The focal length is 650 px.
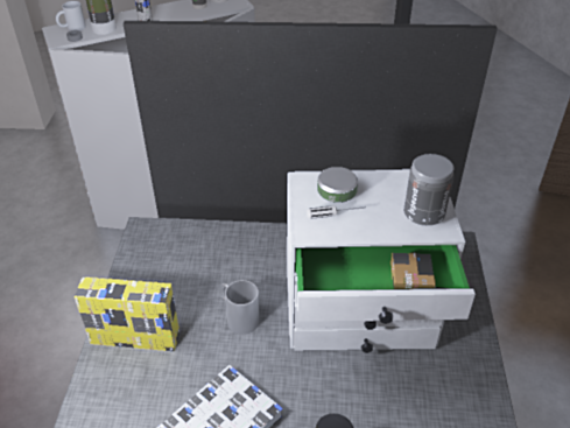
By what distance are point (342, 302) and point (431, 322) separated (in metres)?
0.320

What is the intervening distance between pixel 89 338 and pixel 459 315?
83.0cm

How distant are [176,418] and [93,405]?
0.198 meters

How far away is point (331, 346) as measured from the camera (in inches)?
58.06

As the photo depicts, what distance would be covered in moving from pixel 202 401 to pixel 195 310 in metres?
0.276

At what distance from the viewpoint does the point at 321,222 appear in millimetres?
1316

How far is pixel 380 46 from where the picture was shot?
5.685ft

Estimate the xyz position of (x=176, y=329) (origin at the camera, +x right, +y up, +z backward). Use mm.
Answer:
(-252, -268, -1491)

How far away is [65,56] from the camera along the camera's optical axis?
7.342 ft

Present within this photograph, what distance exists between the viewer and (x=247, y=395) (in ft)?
4.477

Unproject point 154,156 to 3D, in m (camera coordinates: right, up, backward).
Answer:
(-0.414, 0.181, -2.032)

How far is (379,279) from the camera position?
1308 mm

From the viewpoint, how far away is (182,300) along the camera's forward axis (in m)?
1.599

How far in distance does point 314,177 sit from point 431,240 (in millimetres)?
296

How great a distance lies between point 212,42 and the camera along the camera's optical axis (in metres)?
1.753

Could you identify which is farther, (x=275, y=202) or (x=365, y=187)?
(x=275, y=202)

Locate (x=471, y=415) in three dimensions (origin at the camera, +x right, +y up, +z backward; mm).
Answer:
(389, -422, -1370)

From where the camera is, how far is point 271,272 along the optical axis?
5.477ft

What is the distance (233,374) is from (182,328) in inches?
8.00
